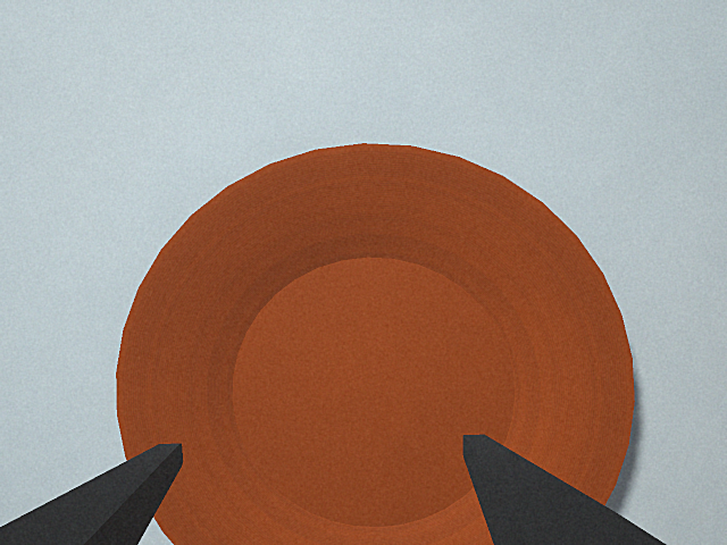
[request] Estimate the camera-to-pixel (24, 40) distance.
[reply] 0.238 m
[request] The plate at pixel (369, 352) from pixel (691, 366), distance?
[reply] 0.159 m
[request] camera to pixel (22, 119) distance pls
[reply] 0.243 m
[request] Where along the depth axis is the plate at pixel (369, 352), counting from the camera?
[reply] 0.252 m
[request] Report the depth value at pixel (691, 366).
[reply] 0.254 m
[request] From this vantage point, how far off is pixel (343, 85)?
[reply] 0.238 m
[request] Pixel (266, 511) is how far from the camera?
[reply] 0.261 m
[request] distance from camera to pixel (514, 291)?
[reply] 0.241 m
